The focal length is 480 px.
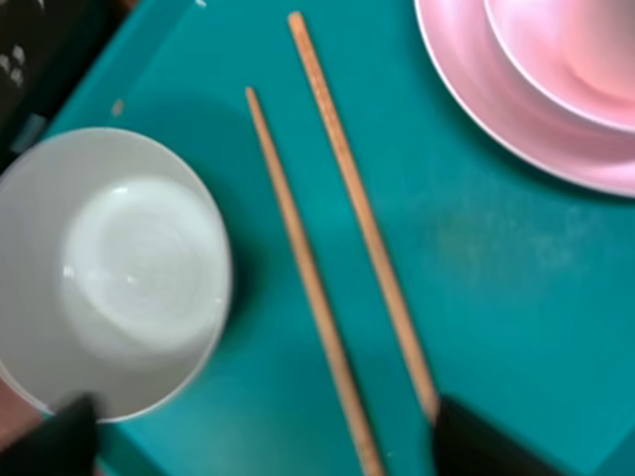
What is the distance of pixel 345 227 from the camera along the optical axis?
0.723 feet

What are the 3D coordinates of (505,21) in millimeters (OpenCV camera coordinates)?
(78, -91, 210)

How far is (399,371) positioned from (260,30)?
0.174 metres

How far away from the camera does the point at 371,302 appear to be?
0.711ft

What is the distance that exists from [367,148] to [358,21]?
6.1cm

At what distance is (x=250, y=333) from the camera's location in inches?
8.77

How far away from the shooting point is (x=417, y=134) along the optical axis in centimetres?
21.9

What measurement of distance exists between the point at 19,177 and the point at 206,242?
0.282 feet

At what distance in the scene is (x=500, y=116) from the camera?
19.5cm

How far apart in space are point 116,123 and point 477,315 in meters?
0.198

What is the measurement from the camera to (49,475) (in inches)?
2.56

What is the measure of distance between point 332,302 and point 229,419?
7.5 cm

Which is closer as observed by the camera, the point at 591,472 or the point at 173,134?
the point at 591,472

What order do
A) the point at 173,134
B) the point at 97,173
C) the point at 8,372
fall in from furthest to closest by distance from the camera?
the point at 173,134 → the point at 97,173 → the point at 8,372

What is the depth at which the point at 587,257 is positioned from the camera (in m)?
0.208

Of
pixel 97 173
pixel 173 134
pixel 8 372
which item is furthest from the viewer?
pixel 173 134

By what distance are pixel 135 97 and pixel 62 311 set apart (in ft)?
0.378

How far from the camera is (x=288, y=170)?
8.87 inches

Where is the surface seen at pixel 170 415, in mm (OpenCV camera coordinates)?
(-72, 87, 226)

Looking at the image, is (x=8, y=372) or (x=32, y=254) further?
(x=32, y=254)

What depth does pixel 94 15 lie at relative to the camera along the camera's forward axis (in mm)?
216

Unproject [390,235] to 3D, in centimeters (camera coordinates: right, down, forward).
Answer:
(3.2, -0.1, 21.8)
